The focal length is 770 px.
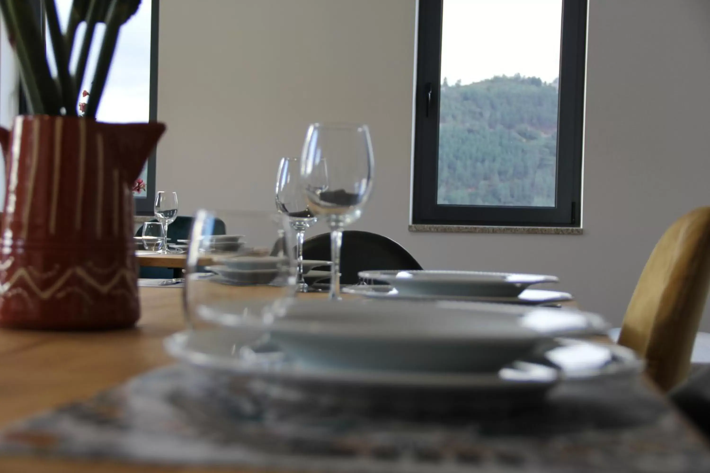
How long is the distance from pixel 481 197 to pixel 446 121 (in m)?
0.43

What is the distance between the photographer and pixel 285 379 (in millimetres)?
336

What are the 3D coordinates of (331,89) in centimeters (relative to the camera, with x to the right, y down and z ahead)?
(-12, -74, 393)

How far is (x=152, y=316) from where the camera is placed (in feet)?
2.80

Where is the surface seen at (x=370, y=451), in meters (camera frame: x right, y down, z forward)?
(0.01, 0.08, 0.30)

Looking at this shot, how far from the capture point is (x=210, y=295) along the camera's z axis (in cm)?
51

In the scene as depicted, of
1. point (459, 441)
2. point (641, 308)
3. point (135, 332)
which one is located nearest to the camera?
point (459, 441)

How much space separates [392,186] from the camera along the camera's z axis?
3877 millimetres

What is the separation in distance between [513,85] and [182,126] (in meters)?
1.73

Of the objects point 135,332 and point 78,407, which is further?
point 135,332

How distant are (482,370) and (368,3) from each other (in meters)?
3.66

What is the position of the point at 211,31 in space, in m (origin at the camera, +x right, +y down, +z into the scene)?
(-0.74, -1.07, 4.01)

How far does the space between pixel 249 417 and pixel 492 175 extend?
12.3 feet

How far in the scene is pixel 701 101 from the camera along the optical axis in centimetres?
372

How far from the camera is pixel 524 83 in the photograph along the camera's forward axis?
3.96m

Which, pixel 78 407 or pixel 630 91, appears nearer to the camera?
pixel 78 407

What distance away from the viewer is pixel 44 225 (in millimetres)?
711

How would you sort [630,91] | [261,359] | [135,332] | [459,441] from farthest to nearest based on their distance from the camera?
[630,91], [135,332], [261,359], [459,441]

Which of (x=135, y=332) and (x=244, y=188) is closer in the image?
(x=135, y=332)

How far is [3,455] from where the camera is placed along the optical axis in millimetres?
293

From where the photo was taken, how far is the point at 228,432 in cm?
32

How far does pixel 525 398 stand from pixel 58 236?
499 mm

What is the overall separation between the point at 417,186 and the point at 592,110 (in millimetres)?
930
